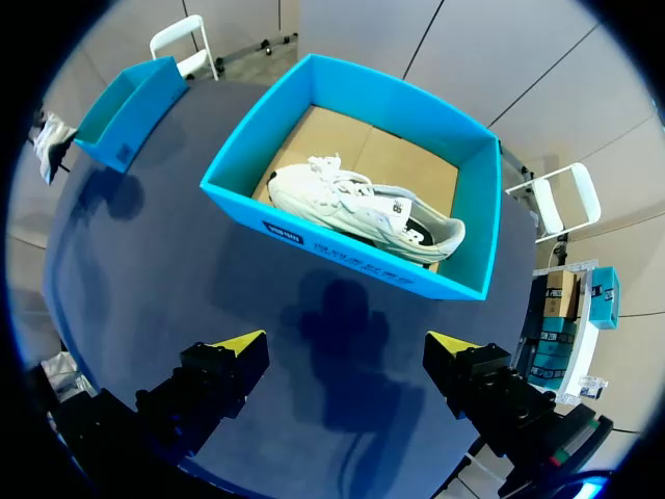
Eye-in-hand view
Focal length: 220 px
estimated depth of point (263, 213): 21.5 cm
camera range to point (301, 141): 37.0 cm
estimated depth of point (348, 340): 33.8 cm
